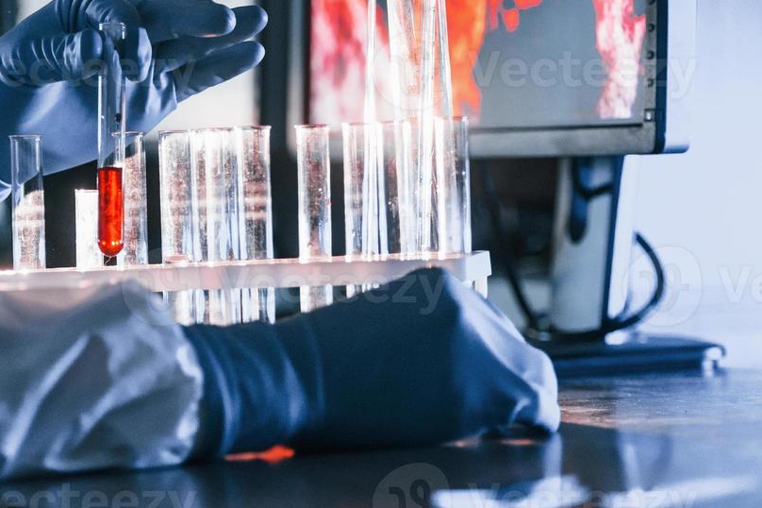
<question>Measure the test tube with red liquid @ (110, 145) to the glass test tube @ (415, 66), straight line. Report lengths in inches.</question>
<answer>Around 5.8 inches</answer>
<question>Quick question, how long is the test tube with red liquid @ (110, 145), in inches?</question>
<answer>Around 4.3 inches</answer>
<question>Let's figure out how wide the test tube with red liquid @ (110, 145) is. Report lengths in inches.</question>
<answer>Around 0.5 inches</answer>
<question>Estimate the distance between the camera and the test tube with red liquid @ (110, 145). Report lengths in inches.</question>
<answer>Around 39.3 inches</answer>
